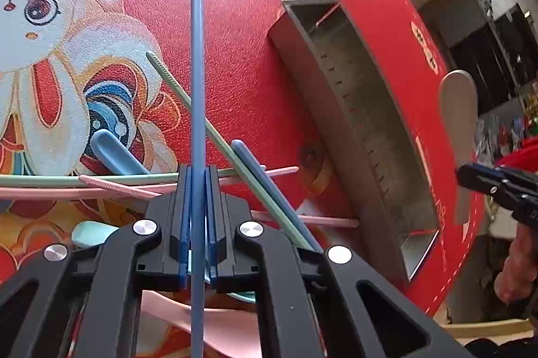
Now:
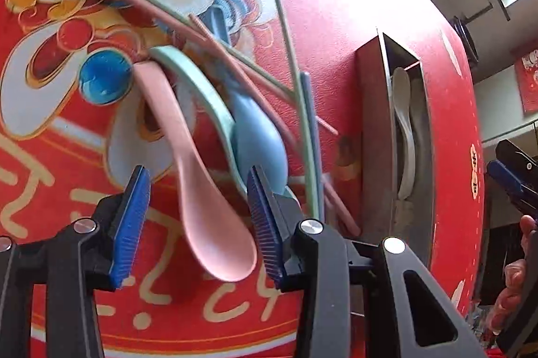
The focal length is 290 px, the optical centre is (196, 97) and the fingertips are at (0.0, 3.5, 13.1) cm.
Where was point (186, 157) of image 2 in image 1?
[178, 314]
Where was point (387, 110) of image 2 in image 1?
[330, 95]
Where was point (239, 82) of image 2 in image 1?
[170, 210]
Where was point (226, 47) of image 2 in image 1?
[136, 179]
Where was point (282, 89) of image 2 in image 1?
[224, 175]
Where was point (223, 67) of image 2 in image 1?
[149, 203]
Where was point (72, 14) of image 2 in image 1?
out of view
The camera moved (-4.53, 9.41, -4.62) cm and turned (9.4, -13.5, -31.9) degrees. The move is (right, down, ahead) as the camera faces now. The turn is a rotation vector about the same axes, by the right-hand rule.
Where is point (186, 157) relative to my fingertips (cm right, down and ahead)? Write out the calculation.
In image 1: (178, 314)
Lens distortion: too large to triangulate
Depth by eye ≈ 16.1 cm
Right of the camera = (x - centre x) × depth / focal length = (186 - 196) × 16.1 / 290 = -0.6 cm
Down from the camera = (y - centre y) × depth / focal length = (157 - 97) × 16.1 / 290 = 3.3 cm
Offset = (right, down, depth) - fingertips = (-0.6, 3.3, 16.1) - (0.0, 3.5, 13.1) = (-0.6, -0.2, 3.0) cm
Between the fingers? no
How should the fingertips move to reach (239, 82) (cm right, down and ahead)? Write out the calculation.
In image 1: (170, 210)
Lens distortion: small
With the camera's turn undone = (170, 210) rotated by (-9.4, 13.5, 31.9) degrees = (163, 249)
Parallax in y = 249 - 82 = 167 px
Pixels from centre = 249 - 97 = 152 px
Depth = (focal length × move down - pixels from centre × move ahead) / parallax = (290 × 9.41 - 152 × (-4.62)) / 167 = (2728.9 - (-702.24)) / 167 = 3431.14 / 167 = 20.5 cm
Right of the camera = (x - centre x) × depth / focal length = (239 - 196) × 20.5 / 290 = 3.0 cm
Down from the camera = (y - centre y) × depth / focal length = (82 - 97) × 20.5 / 290 = -1.1 cm
Offset = (right, down, depth) - fingertips = (3.0, -1.1, 20.5) - (0.0, 3.5, 13.1) = (3.0, -4.6, 7.4) cm
Between the fingers? no
